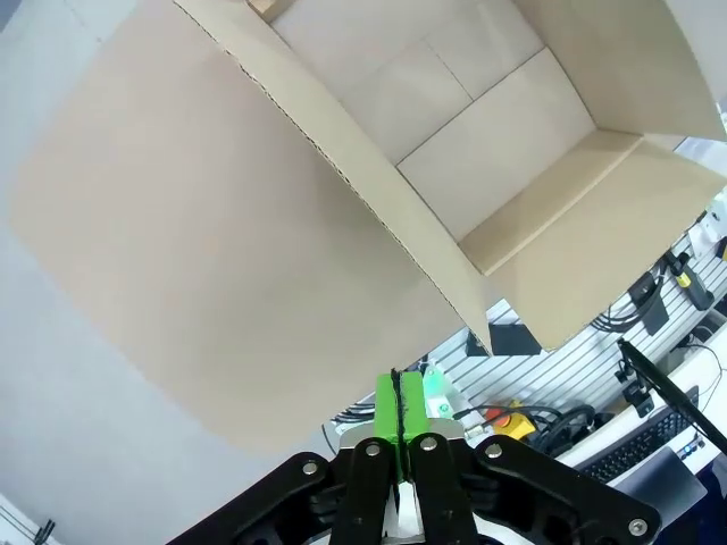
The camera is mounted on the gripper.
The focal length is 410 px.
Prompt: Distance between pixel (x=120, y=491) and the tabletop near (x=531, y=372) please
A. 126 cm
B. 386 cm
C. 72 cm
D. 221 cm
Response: D

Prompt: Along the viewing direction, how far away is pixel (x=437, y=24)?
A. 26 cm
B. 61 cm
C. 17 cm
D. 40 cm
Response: D

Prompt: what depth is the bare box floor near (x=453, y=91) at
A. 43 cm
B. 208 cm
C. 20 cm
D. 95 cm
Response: A

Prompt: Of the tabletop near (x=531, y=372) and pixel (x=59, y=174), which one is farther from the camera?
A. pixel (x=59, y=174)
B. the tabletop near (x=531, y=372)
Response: B

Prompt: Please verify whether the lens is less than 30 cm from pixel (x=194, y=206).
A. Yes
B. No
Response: B

